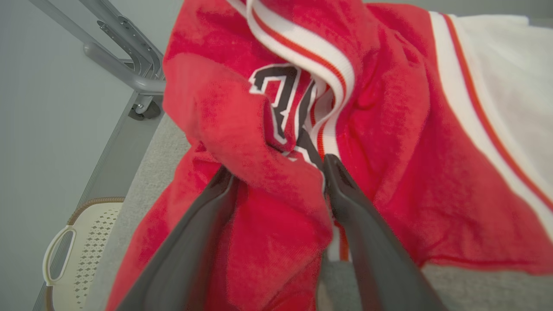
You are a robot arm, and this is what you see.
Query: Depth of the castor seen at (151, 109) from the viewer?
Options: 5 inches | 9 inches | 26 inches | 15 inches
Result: 26 inches
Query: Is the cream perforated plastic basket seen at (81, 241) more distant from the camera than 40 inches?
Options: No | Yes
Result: No
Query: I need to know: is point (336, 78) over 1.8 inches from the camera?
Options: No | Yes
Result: Yes
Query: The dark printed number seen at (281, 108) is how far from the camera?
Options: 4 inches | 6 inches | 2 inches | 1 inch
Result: 4 inches
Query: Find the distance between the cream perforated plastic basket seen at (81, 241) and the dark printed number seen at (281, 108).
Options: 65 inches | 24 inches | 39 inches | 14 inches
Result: 24 inches
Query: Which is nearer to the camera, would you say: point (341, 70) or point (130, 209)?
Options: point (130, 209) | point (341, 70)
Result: point (341, 70)
